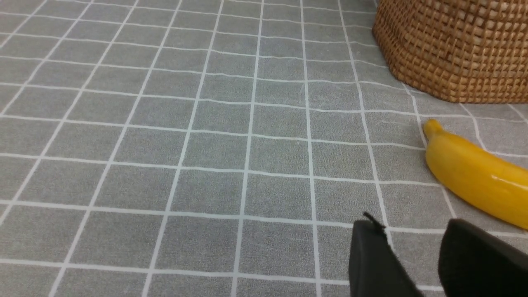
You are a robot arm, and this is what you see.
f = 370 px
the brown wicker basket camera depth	307 mm
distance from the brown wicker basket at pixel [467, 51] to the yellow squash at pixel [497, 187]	128 mm
